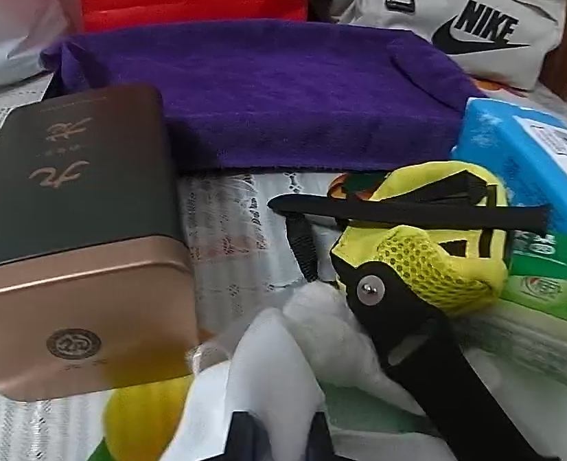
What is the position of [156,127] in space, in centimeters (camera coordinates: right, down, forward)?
(-4.9, -4.2, 15.8)

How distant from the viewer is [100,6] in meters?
0.350

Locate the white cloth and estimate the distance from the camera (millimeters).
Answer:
(276, 363), 116 millimeters

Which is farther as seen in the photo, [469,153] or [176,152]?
[469,153]

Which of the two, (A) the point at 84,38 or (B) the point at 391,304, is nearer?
(B) the point at 391,304

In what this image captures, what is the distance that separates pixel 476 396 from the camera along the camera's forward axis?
0.114m

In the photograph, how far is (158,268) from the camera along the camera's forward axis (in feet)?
0.355

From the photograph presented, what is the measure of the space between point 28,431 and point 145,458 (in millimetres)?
48

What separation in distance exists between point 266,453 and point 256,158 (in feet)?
0.538

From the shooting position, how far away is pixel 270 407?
0.352ft

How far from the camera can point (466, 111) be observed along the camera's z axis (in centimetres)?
24.3

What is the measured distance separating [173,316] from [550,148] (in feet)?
0.716

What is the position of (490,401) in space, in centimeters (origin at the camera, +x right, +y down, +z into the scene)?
(6.5, 5.0, 11.1)

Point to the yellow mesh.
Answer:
[421,253]

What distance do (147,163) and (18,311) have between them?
63mm

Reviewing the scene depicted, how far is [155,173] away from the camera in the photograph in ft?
0.437

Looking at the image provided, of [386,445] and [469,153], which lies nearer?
[386,445]

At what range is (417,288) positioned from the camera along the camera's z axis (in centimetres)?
13.5

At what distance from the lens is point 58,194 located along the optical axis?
12.1 cm
